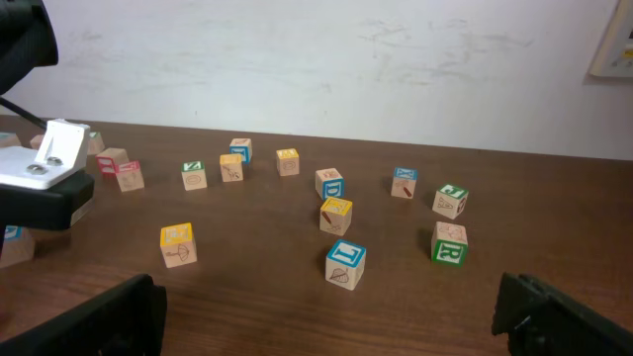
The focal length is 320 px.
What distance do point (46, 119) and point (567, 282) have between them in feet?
3.192

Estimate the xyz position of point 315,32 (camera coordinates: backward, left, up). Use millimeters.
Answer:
(-541, -2, 245)

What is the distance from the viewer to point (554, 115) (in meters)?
0.547

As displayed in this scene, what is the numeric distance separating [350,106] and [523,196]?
31.4 centimetres

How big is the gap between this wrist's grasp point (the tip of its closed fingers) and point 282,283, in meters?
0.233

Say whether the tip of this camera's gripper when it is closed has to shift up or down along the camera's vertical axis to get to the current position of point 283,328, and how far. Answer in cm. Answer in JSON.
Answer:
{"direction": "down", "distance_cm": 9.4}

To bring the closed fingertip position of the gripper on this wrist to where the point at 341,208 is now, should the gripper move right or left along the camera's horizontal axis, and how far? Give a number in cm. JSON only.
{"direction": "right", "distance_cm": 3.2}

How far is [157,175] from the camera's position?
1.629 feet

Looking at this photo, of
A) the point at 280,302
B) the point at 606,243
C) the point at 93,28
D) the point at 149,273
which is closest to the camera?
the point at 280,302

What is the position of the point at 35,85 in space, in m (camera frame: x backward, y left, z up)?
(-0.676, 0.593, 0.195)

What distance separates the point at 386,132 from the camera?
0.608 meters

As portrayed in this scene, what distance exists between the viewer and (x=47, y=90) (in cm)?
67.7

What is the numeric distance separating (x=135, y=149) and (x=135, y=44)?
0.202 m

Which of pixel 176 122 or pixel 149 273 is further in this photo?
pixel 176 122

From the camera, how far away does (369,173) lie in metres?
0.509

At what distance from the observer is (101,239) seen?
0.365 meters

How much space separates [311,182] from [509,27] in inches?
15.41

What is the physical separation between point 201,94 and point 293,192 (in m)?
0.315

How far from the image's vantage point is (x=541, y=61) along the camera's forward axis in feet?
1.672

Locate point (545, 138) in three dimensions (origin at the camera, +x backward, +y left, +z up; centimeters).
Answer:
(-57.0, -41.6, 6.8)

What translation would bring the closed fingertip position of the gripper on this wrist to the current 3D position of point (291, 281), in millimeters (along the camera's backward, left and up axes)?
(-221, 22, -68)

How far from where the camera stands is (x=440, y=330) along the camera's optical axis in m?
0.272

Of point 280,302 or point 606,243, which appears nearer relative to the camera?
point 280,302

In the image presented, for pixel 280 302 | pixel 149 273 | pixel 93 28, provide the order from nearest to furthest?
pixel 280 302 → pixel 149 273 → pixel 93 28

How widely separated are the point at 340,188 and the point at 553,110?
41.0 centimetres

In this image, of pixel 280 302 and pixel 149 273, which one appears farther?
pixel 149 273

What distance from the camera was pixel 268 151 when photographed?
0.572 m
